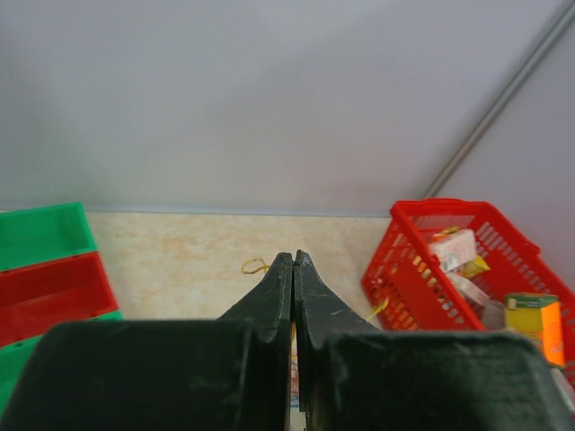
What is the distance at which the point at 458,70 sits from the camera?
77.0 centimetres

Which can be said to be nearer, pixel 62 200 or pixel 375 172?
pixel 62 200

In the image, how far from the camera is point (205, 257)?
74.6 cm

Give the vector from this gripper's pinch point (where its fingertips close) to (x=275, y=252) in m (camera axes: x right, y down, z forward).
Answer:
(-0.040, 0.067, 0.674)

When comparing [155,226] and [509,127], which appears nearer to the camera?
[155,226]

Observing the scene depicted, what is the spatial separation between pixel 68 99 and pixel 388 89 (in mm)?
608

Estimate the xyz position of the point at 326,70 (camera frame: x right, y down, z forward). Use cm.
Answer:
(6.6, -28.1, 67.5)

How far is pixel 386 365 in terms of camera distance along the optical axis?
0.031 m

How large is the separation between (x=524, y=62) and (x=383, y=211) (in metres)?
0.506

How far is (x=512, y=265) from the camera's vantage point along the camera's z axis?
2.541 ft

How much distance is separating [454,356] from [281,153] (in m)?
0.779

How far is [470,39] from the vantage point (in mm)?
719

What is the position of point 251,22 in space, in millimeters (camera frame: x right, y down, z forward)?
(-67, -317, 571)

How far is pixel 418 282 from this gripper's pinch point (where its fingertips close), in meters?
0.561

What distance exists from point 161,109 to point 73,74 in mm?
141

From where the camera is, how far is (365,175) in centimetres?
93.4

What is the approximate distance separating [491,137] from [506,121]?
50 millimetres

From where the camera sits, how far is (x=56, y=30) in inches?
19.66

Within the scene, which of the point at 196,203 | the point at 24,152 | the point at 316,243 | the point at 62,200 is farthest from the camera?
the point at 316,243

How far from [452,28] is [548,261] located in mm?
541

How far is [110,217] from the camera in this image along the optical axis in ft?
2.420

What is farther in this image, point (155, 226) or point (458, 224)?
point (458, 224)

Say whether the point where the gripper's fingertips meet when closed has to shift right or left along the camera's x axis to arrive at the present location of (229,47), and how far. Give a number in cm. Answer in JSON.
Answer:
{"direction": "left", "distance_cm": 10.7}

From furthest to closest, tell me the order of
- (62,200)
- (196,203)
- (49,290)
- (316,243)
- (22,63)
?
(316,243) → (196,203) → (62,200) → (49,290) → (22,63)

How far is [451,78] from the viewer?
2.561ft

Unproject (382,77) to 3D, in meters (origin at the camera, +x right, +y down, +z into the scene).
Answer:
(0.187, -0.287, 0.724)

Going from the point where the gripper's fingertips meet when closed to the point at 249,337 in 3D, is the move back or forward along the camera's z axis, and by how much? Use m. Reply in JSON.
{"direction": "back", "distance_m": 0.110}
